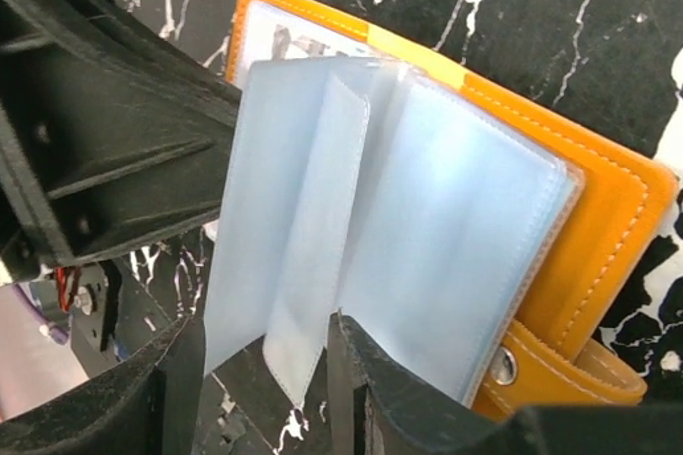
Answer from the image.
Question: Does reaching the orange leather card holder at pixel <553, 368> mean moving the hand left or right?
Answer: right

